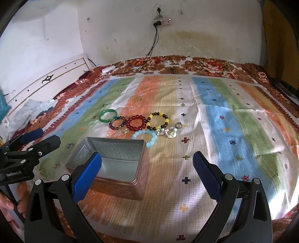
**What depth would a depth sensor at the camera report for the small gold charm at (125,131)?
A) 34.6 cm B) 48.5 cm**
A) 34.6 cm

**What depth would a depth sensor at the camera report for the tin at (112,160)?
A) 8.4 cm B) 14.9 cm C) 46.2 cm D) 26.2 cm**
D) 26.2 cm

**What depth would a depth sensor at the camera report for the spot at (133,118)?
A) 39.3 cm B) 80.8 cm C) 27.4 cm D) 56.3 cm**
A) 39.3 cm

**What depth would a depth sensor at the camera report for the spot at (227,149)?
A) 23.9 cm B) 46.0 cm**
A) 23.9 cm

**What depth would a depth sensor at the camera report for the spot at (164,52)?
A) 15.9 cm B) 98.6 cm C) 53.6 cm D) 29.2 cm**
B) 98.6 cm

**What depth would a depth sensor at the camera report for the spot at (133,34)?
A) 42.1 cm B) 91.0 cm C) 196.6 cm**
B) 91.0 cm

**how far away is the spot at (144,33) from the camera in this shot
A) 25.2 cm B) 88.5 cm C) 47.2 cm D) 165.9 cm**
B) 88.5 cm

